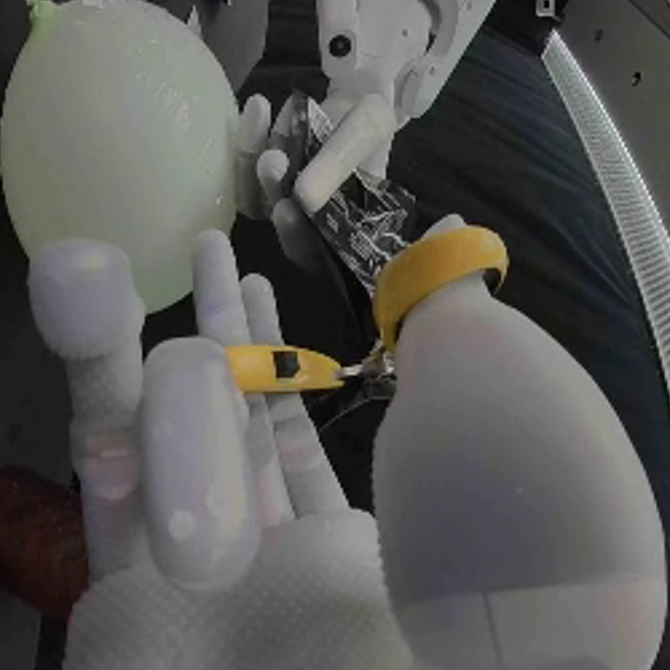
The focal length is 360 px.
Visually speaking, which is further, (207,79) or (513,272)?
(513,272)

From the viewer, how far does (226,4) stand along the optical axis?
42.5 cm

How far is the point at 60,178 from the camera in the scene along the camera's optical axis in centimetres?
14.4

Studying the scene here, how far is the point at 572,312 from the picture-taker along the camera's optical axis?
3.883 feet

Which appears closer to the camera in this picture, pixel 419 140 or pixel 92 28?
pixel 92 28

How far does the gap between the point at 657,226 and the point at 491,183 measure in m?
0.89

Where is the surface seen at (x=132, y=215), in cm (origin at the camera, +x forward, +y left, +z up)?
(16.8, 10.4, 4.9)

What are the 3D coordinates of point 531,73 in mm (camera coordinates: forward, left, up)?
(1959, -1285, 1418)

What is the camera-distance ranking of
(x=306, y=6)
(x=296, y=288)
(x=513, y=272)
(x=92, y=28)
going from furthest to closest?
1. (x=306, y=6)
2. (x=513, y=272)
3. (x=296, y=288)
4. (x=92, y=28)

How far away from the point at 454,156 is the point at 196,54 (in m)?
1.35

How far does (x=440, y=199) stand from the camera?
1210 millimetres

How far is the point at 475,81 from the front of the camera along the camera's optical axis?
1.66m

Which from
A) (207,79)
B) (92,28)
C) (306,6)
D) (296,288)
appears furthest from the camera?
(306,6)

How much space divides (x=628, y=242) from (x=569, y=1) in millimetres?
1713

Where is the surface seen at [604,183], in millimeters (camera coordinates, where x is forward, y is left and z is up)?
(1594, -1476, 689)

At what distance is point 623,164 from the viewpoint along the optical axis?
1.47 metres

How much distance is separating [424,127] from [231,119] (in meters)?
1.35

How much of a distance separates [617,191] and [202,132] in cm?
211.4

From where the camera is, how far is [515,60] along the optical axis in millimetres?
1984

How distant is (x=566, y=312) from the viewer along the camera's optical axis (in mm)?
1175

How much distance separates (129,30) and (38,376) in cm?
23.8

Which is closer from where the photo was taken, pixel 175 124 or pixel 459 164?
pixel 175 124

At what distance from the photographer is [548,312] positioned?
45.32 inches
